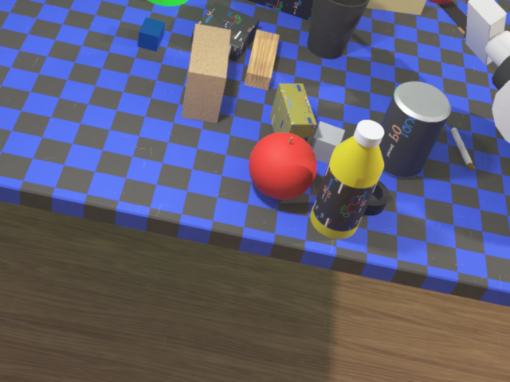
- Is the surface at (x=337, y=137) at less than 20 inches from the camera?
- nope
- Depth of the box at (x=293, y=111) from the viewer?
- approx. 40 inches
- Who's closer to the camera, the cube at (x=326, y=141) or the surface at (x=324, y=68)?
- the cube at (x=326, y=141)
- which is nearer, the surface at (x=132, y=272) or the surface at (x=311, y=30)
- the surface at (x=311, y=30)
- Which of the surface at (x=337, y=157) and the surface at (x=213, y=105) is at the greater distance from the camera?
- the surface at (x=213, y=105)
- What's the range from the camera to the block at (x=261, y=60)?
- approx. 44 inches
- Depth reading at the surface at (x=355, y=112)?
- approx. 44 inches
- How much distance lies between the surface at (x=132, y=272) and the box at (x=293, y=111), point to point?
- approx. 33 inches
